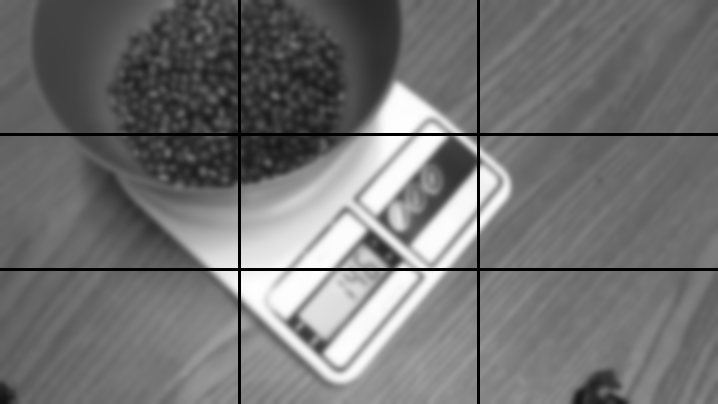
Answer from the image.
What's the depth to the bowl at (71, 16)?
Around 26.6cm.
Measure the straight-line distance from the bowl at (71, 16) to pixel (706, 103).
It comes to 37.1cm.
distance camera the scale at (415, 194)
Looks like 32.0cm.
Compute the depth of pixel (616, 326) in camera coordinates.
The camera is 32.6cm from pixel (616, 326).
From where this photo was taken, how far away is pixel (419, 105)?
Approximately 33.6cm.
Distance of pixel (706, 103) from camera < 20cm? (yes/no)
no
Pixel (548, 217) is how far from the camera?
Its depth is about 34.4cm.
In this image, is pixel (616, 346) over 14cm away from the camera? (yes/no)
yes
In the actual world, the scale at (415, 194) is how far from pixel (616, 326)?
Straight line: 13.1cm.
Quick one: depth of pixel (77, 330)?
Approximately 29.8cm.
